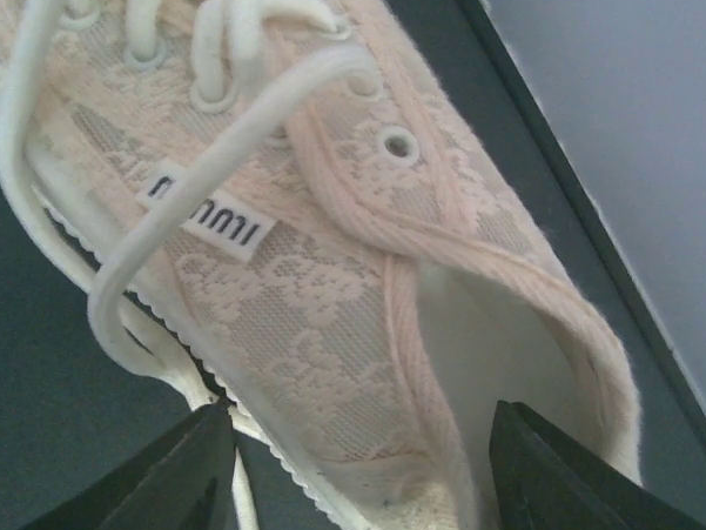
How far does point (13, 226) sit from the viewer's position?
12.4 centimetres

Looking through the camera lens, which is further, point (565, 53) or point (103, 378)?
point (565, 53)

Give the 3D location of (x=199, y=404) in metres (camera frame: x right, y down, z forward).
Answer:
(-0.042, 0.038, 0.125)

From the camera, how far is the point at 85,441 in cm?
12.6

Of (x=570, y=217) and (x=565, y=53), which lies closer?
(x=570, y=217)

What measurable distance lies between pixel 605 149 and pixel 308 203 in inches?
7.28

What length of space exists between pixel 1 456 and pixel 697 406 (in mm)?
251

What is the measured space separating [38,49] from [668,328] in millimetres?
252

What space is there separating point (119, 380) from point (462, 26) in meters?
0.169

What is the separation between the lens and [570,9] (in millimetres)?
190

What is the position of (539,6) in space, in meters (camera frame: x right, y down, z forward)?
(0.082, -0.113, 0.200)

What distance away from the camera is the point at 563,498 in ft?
0.207

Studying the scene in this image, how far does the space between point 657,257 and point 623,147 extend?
2.17 inches

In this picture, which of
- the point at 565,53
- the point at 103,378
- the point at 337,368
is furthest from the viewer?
the point at 565,53

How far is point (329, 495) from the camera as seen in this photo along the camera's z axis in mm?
88

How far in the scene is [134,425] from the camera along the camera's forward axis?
13.0cm

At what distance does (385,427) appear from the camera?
8.3 cm

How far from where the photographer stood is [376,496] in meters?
0.087

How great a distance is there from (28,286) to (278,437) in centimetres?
8.8

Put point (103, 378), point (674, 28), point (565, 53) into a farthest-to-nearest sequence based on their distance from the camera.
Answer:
point (565, 53) > point (674, 28) > point (103, 378)

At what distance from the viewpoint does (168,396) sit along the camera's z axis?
133mm

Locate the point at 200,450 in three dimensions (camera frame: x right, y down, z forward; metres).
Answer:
(-0.025, 0.031, 0.076)

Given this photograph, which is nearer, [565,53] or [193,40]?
[193,40]
